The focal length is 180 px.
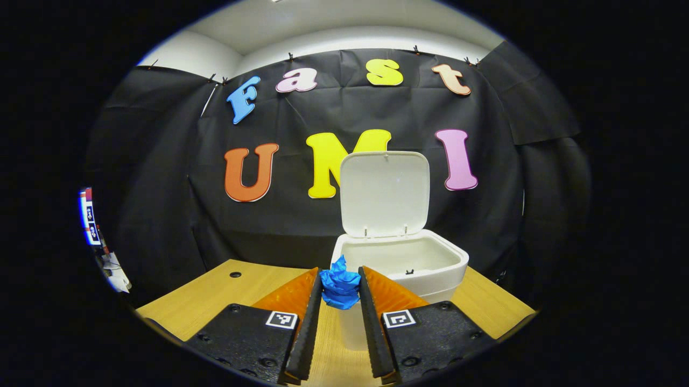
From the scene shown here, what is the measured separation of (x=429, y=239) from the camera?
304mm

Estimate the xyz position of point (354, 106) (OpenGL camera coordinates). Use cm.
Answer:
(4.8, 43.6, -64.3)

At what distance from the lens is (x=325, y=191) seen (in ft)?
2.113

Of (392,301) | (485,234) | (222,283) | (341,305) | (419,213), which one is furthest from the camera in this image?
(485,234)

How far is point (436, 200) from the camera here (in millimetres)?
610

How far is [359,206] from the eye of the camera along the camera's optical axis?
34.2cm

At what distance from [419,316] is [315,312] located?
5.9 cm

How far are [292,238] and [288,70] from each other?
966mm

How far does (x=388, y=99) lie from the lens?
24.69 inches

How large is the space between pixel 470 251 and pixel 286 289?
2.696 feet

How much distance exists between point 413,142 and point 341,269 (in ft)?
2.093

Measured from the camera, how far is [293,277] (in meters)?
0.563

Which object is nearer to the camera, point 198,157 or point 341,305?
point 341,305

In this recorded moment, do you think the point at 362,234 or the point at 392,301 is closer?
the point at 392,301

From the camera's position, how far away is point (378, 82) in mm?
624

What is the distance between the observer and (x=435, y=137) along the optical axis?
1.951ft

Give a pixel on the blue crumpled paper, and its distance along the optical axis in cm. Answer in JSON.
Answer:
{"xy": [341, 289], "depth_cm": 11.7}

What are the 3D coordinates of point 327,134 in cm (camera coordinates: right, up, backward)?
(-6.5, 28.2, -64.8)
